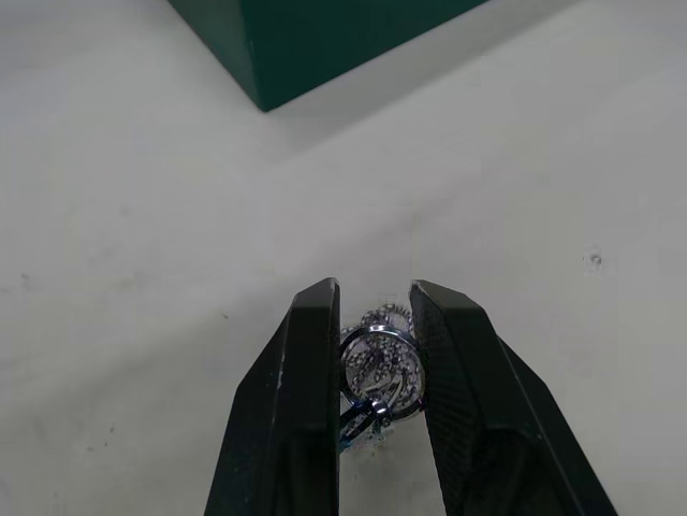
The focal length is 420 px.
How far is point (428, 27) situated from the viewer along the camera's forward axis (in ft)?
0.609

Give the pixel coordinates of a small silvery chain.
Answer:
[378,363]

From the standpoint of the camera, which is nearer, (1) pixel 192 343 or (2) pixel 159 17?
(1) pixel 192 343

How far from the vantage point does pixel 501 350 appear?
6.9 centimetres

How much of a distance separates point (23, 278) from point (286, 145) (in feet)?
0.324

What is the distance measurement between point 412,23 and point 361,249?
0.353ft

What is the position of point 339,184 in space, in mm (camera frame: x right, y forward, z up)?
(-1, 150, 26)

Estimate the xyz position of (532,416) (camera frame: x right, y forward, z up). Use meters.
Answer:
(0.028, 0.062, -0.024)

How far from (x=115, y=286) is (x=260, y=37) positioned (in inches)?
3.69

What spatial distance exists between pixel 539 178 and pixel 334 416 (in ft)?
0.412

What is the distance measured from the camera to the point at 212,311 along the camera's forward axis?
0.129 meters

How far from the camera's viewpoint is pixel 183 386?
11.7cm

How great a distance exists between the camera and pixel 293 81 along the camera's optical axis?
0.529 feet

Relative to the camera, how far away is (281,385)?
65 millimetres

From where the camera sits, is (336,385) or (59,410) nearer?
(336,385)

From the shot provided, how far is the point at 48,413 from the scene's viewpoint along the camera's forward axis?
0.114 meters

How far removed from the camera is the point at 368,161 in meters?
0.155

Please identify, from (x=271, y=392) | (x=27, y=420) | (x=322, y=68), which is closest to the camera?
(x=271, y=392)
